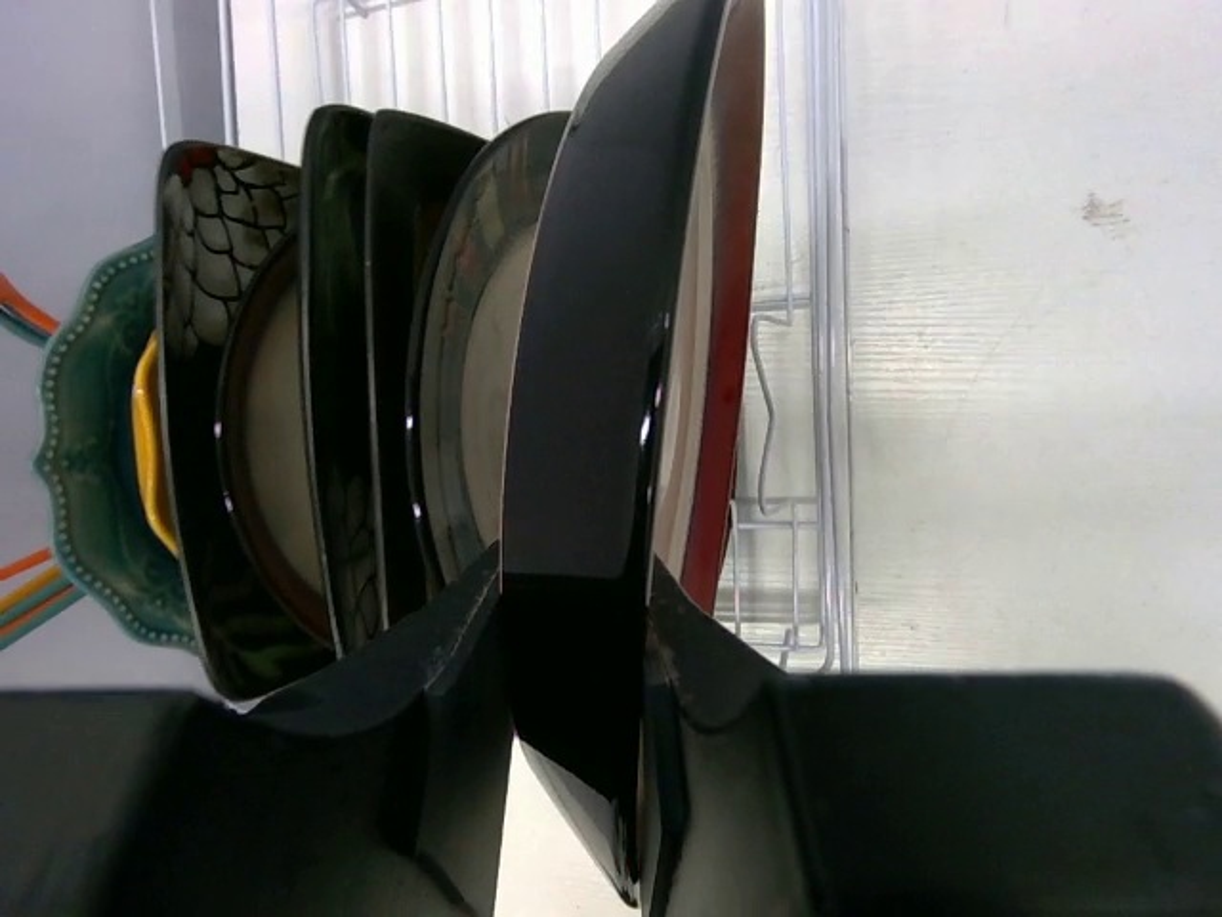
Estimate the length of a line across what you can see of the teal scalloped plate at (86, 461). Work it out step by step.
Physical size ~ 13.3 cm
Opposite edges: (85, 279), (121, 624)
Size in the image = sqrt((121 - 85)**2 + (624 - 279)**2) = 347 px
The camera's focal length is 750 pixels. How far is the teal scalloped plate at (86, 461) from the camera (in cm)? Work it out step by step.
Distance from the camera = focal length * physical size / size in the image = 750 * 13.3 / 347 = 28.7 cm
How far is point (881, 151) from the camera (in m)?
0.357
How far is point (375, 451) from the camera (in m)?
0.198
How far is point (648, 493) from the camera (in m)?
0.103
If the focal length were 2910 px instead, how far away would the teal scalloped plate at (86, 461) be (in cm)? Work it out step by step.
Distance from the camera = focal length * physical size / size in the image = 2910 * 13.3 / 347 = 111.5 cm
